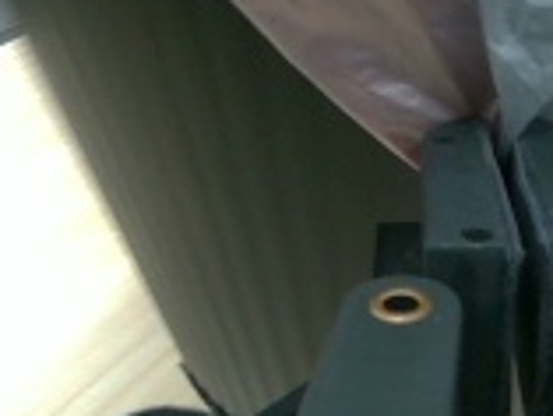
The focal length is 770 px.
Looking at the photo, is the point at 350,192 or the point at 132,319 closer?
the point at 350,192

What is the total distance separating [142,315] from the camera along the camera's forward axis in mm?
342

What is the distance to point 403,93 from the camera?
0.109 meters

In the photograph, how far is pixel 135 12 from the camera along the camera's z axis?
143 mm

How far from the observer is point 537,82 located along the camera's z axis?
3.91 inches

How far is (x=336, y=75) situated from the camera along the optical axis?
108 mm

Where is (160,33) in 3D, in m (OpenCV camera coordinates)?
(-0.021, -0.032, 0.145)

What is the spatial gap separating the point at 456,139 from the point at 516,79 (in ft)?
0.038

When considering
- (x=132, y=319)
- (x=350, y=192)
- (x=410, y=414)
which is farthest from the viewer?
(x=132, y=319)

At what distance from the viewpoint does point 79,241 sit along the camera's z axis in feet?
1.227

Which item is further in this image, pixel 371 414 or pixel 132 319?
pixel 132 319

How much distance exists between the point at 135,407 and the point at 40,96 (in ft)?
0.677

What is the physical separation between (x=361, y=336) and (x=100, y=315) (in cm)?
29.0

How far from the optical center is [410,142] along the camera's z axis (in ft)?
0.372

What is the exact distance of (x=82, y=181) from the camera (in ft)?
1.309

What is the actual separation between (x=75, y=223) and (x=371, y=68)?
29.5 centimetres

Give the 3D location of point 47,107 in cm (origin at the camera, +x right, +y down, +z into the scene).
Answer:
(-12.0, -5.6, 44.2)

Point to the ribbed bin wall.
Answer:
[199,234]
